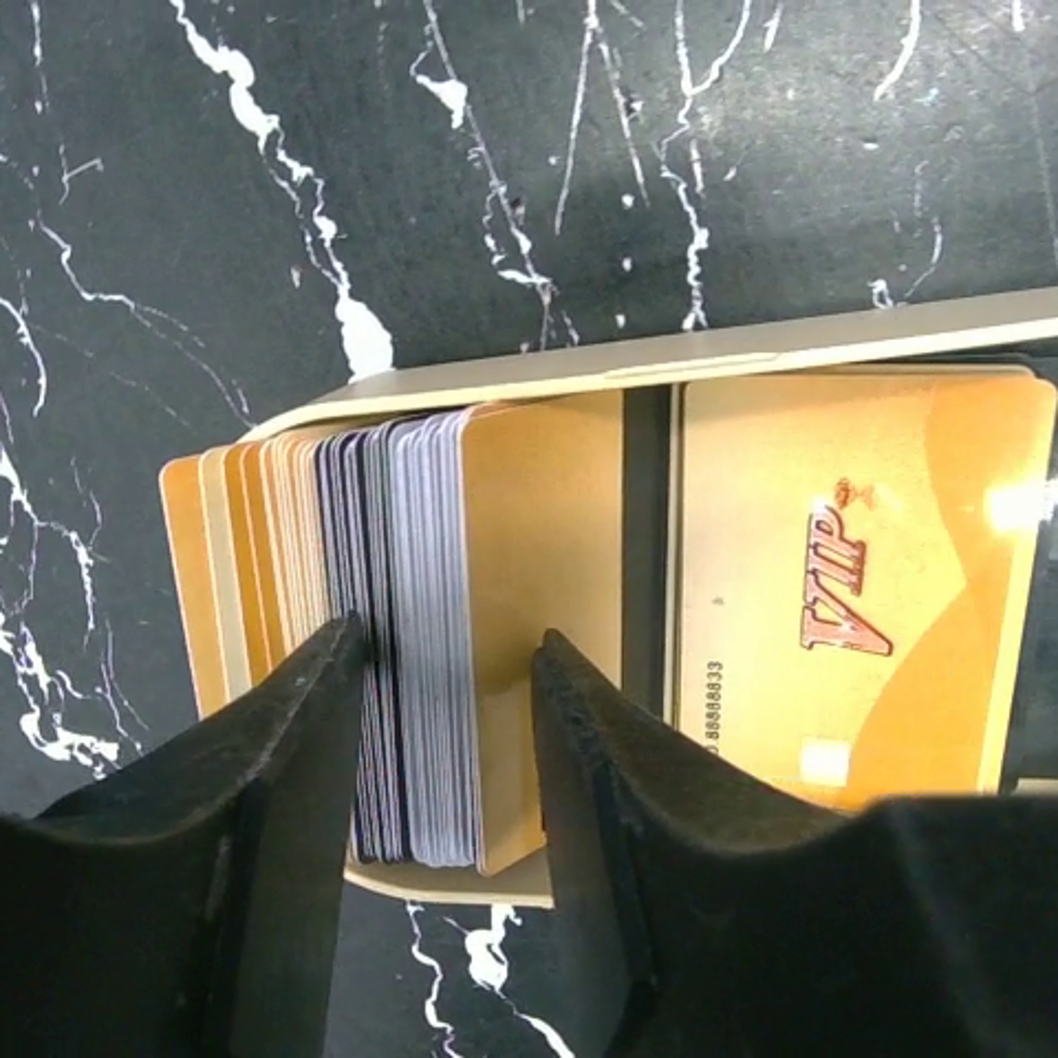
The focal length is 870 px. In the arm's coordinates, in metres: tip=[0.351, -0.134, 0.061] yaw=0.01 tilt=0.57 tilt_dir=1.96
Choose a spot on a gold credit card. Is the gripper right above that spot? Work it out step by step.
Gold credit card: pixel (865, 508)
Going straight down, the gripper lands at: (445, 645)
Error right in the picture ≈ 0.069 m
Error up in the picture ≈ 0.023 m
Picture right, in the arm's axes = (cos(yaw), sin(yaw)) = (cos(0.01), sin(0.01)) = (1.000, 0.010)
Picture up, in the arm's axes = (-sin(yaw), cos(yaw)) = (-0.010, 1.000)
Move = error right × picture right + error up × picture up = 0.069 × (1.000, 0.010) + 0.023 × (-0.010, 1.000) = (0.069, 0.024) m
New position = tip + move = (0.351, -0.134) + (0.069, 0.024) = (0.420, -0.110) m
Distance to move = √(0.069² + 0.024²) = 0.073 m
Lined up (within 0.02 m)? 0.073 ≥ 0.02, so no
